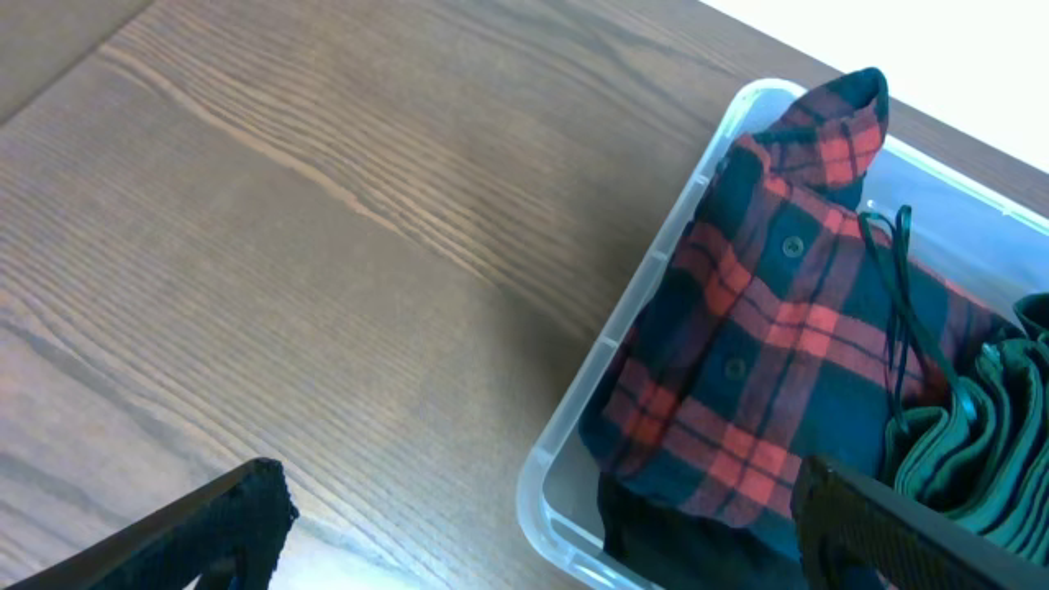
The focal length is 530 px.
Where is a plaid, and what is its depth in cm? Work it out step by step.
Position in the image: (748, 382)
Opposite edges: (680, 240), (886, 352)
Apparent size = √((886 - 680)² + (352 - 240)²) = 234 px
Real size ≈ 11.4 cm
Distance = focal length × real size / apparent size = 530 × 11.4 / 234 = 25.8 cm
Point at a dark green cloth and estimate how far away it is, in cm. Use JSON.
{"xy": [967, 466], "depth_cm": 23.4}
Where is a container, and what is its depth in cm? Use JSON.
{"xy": [977, 236], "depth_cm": 29.5}
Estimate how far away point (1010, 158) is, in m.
0.467
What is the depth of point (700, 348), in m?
0.248
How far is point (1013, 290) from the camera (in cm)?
30.8
